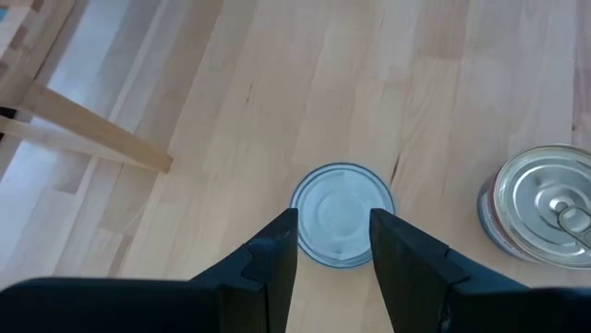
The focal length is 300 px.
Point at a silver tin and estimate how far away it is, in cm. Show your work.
Pixel: (534, 198)
Edge pixels: (534, 148), (534, 261)
Size in the image = 261 - 148 = 113 px
Physical size ~ 7.9 cm
Depth = focal length * physical size / size in the image = 300 * 7.9 / 113 = 21.0 cm
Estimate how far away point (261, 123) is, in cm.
31.1
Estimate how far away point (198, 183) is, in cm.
30.5
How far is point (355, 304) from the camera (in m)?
0.25
